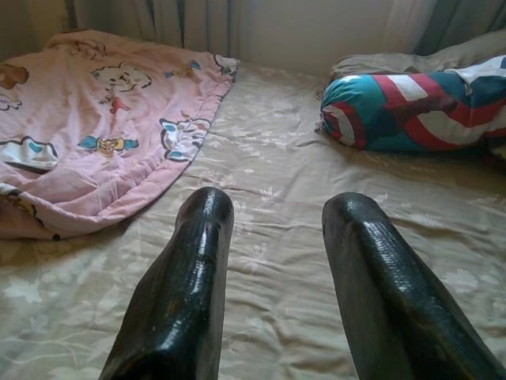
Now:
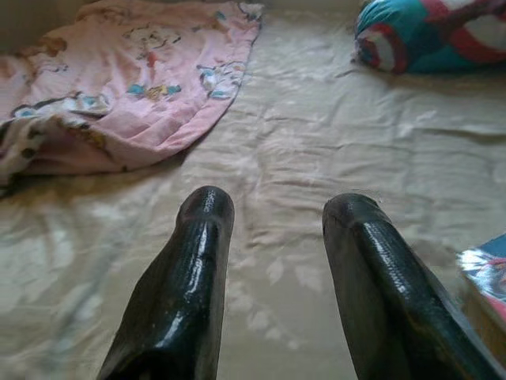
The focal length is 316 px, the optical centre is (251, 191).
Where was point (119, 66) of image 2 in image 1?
[79, 109]
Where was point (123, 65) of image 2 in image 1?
[84, 109]
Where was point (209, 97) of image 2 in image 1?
[165, 158]
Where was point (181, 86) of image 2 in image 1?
[139, 141]
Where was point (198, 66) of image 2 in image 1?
[161, 120]
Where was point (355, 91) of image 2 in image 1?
[314, 164]
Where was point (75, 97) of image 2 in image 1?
[20, 142]
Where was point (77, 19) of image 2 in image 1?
[47, 47]
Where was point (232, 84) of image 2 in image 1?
[193, 144]
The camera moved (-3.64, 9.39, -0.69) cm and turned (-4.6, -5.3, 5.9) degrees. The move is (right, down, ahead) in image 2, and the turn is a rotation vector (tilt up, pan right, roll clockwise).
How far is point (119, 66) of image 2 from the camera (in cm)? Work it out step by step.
In image 1: (79, 109)
Lens distortion: small
Without the rotation = (79, 109) rotated by (4.6, 5.3, -5.9) degrees = (103, 102)
Disparity in y = 102 - 66 = 36 px
Pixels from centre = 102 - 191 = -89 px
Depth = (focal length * move down - pixels from centre * move ahead) / disparity = (316 * 9.39 - (-89) * (-0.69)) / 36 = (2967.24 - 61.41) / 36 = 2905.83 / 36 = 80.7 cm
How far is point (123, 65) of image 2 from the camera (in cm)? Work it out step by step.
In image 1: (84, 109)
Lens distortion: small
Without the rotation = (84, 109) rotated by (4.6, 5.3, -5.9) degrees = (108, 102)
Disparity in y = 102 - 65 = 37 px
Pixels from centre = 102 - 191 = -89 px
Depth = (focal length * move down - pixels from centre * move ahead) / disparity = (316 * 9.39 - (-89) * (-0.69)) / 37 = (2967.24 - 61.41) / 37 = 2905.83 / 37 = 78.5 cm
